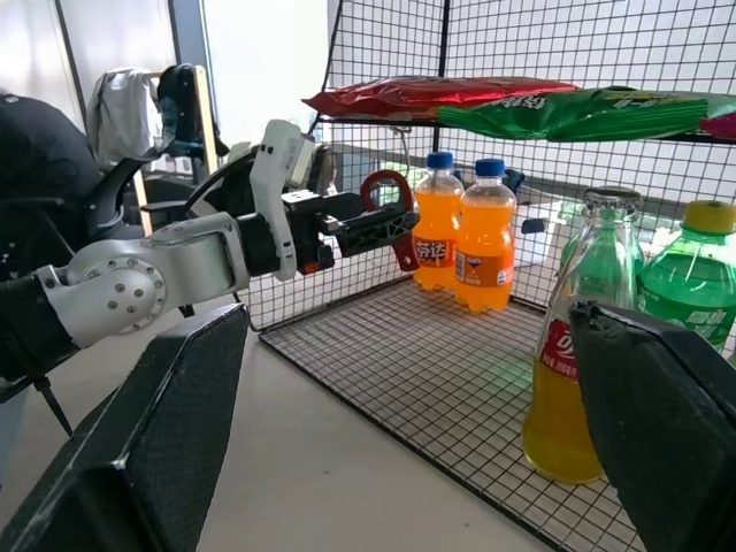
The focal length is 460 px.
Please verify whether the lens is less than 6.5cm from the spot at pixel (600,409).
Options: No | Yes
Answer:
No
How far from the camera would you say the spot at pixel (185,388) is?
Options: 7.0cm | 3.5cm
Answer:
7.0cm
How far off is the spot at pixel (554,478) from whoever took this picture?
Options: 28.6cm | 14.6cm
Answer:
28.6cm
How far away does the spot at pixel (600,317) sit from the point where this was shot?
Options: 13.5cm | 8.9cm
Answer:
8.9cm
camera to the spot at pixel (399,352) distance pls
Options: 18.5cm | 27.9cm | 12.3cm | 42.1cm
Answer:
42.1cm
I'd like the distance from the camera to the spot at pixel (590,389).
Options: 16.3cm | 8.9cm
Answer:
8.9cm
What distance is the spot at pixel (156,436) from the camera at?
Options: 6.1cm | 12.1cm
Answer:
6.1cm
